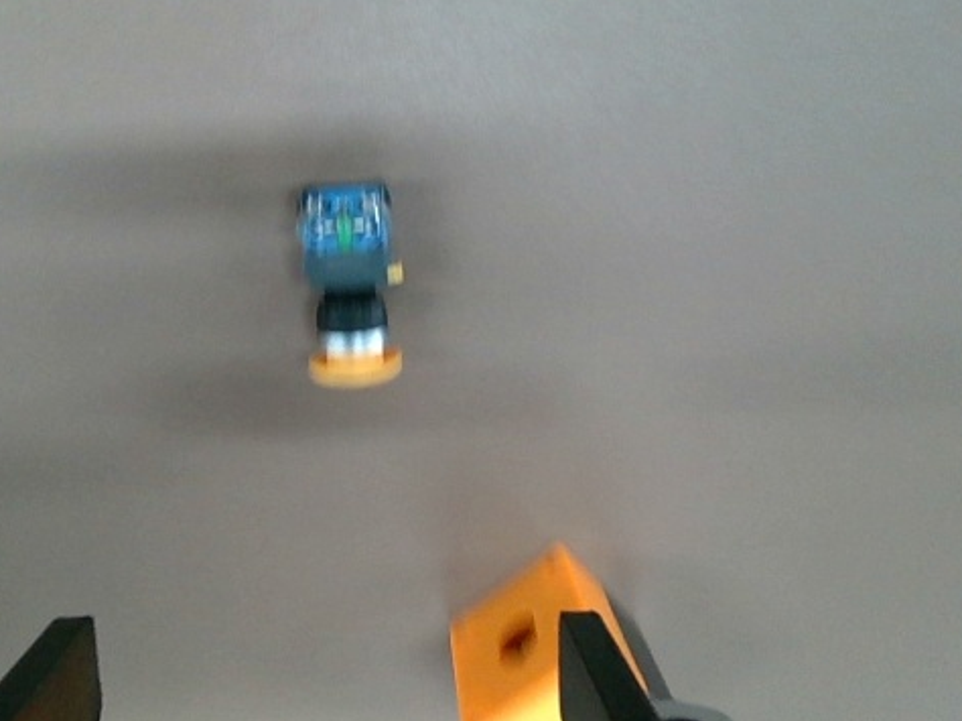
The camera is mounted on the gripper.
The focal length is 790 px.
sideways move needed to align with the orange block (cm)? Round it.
right 7
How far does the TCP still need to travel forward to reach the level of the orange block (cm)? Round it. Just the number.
17
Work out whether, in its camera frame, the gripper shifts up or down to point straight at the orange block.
down
